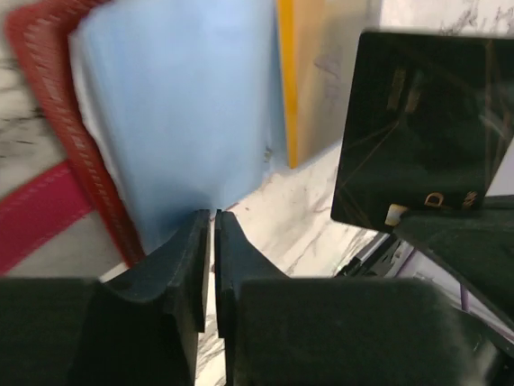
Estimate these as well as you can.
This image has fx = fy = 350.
With the camera turning rightward, would whatever is at the centre of the current view leave the shot later or earlier than the dark credit card @ (x=428, y=129)?
=> Earlier
If the dark credit card @ (x=428, y=129) were pushed a little toward the right edge of the frame, would it get farther from the centre?
=> Yes
